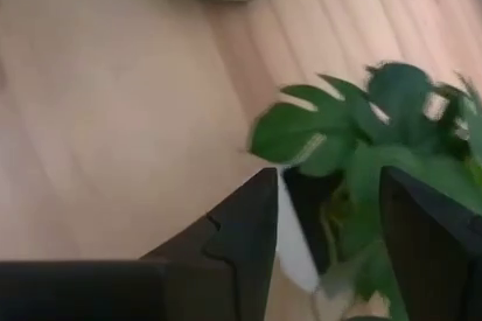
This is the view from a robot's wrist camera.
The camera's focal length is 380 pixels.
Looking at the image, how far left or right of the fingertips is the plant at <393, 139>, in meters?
right by 0.026 meters
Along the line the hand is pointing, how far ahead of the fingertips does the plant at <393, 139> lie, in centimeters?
3.2 centimeters
